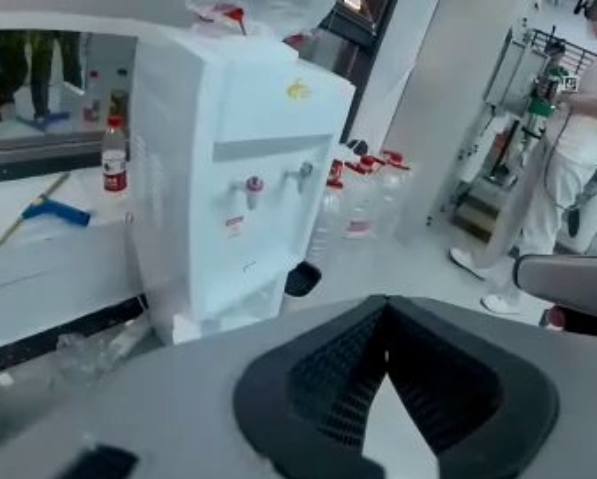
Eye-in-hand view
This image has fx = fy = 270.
[INFO] the spot at pixel (283, 244) distance to camera (centimeters): 63.7
[INFO] the spot at pixel (470, 69) distance to camera (centimeters): 94.4
[INFO] the spot at pixel (166, 225) distance to camera (centimeters): 43.0
[INFO] the spot at pixel (163, 296) distance to camera (centimeters): 59.3
[INFO] the spot at pixel (175, 32) distance to camera (centimeters): 29.6
